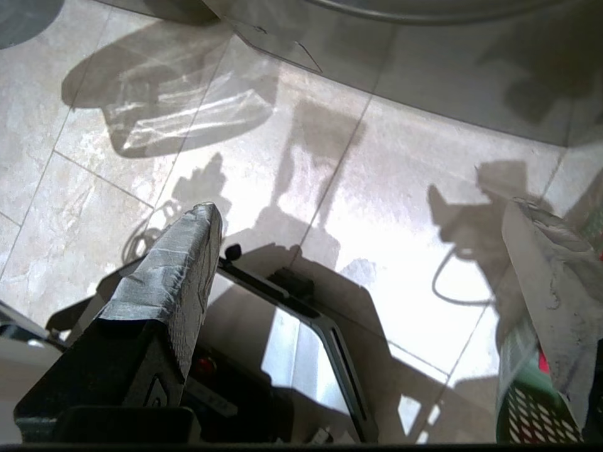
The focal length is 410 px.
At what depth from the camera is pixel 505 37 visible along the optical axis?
0.381 meters

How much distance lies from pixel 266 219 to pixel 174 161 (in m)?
0.258

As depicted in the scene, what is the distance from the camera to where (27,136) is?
1080mm

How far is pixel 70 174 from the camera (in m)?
1.015

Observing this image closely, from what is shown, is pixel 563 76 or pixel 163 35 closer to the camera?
pixel 563 76

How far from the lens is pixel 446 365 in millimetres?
673

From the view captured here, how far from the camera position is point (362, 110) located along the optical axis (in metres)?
0.745

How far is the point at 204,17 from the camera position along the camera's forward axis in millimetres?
863

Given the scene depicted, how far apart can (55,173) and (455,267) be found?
0.963 m

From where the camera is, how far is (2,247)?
43.38 inches

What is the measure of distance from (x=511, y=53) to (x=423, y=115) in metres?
0.300

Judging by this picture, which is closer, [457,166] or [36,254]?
[457,166]

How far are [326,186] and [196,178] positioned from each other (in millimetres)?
290

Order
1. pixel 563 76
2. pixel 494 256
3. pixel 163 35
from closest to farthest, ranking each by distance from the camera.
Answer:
pixel 563 76 → pixel 494 256 → pixel 163 35

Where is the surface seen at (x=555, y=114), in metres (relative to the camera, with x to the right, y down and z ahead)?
(0.337, -0.148, 0.508)

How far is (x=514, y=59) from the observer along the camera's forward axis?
0.415 meters

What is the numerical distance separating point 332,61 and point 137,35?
548 mm

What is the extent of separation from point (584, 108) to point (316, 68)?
1.441 ft

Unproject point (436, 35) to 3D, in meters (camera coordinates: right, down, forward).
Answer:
(0.147, -0.207, 0.426)

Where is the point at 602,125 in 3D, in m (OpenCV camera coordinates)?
(0.387, -0.130, 0.487)

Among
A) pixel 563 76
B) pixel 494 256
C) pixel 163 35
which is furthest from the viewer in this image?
pixel 163 35

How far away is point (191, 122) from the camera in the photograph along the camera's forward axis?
2.904 ft
